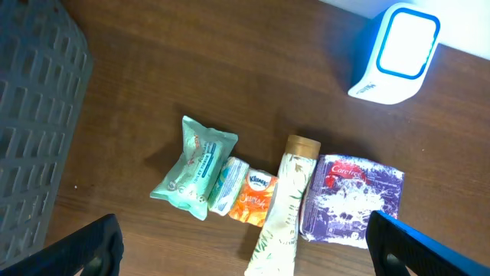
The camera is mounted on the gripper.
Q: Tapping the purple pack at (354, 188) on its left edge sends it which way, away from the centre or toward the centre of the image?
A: away from the centre
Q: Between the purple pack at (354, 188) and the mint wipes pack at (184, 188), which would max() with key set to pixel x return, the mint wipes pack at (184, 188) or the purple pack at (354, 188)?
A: the purple pack
